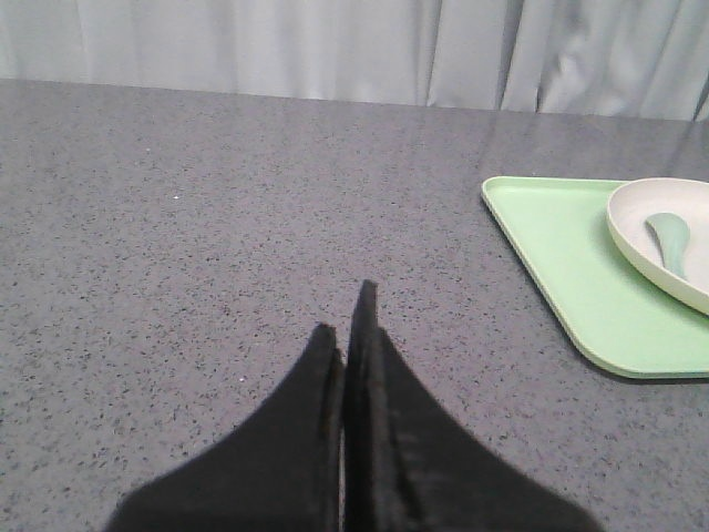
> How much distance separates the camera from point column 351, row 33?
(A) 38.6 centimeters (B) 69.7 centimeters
(B) 69.7 centimeters
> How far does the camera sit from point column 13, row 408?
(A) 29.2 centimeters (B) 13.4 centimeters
(A) 29.2 centimeters
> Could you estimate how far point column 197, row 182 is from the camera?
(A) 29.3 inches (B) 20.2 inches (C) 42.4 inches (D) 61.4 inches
(B) 20.2 inches
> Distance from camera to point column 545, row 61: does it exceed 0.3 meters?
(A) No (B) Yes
(B) Yes
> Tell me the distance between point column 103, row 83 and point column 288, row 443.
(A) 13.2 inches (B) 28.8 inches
(B) 28.8 inches
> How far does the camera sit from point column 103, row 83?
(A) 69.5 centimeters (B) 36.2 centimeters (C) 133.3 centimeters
(A) 69.5 centimeters
